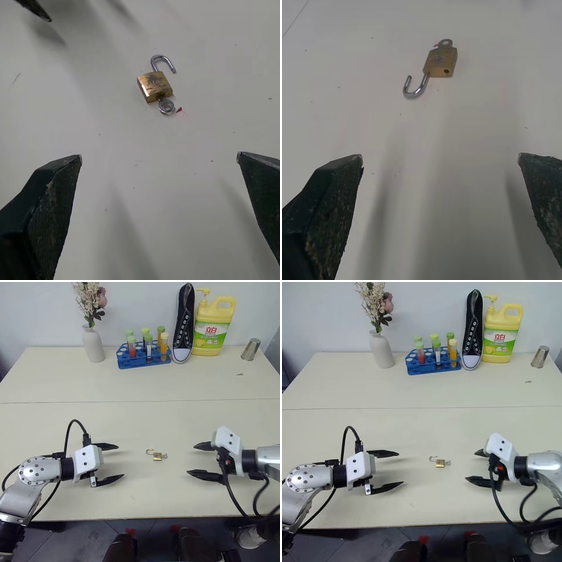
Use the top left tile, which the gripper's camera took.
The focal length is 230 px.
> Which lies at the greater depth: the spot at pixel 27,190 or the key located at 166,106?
That would be the key located at 166,106.
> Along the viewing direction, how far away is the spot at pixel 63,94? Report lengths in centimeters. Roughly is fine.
Maybe 20 cm.
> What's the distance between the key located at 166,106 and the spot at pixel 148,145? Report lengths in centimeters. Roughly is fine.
Roughly 4 cm.
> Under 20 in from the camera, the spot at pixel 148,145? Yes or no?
Yes
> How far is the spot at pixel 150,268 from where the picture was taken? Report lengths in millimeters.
I'd estimate 132 mm.
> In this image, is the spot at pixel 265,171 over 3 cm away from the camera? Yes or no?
Yes
